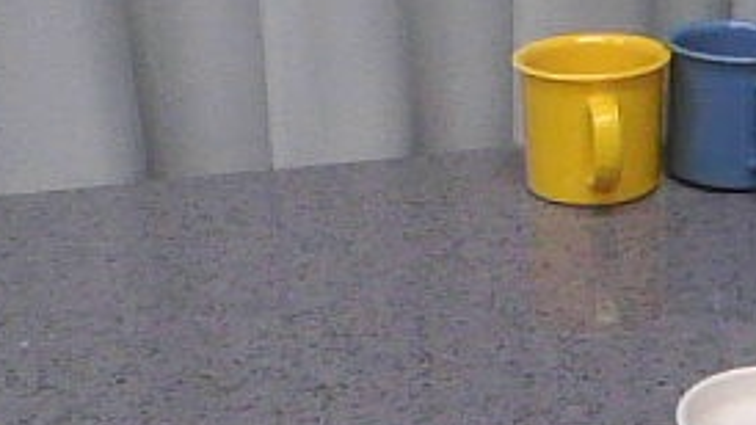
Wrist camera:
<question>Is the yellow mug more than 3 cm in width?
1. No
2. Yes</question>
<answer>2</answer>
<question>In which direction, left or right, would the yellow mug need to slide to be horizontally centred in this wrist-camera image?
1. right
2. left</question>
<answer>2</answer>
